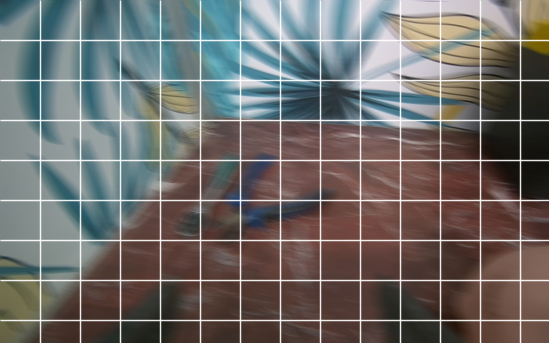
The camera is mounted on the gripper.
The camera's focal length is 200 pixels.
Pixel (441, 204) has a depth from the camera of 9.7 inches.
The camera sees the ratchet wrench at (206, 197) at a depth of 11.0 inches.
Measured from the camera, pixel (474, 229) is 8.7 inches away.
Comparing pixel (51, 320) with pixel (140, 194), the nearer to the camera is pixel (51, 320).
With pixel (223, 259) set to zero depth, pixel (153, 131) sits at 6.2 inches.
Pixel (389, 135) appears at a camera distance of 14.2 inches.
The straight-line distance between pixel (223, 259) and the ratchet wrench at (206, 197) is 3.7 inches.
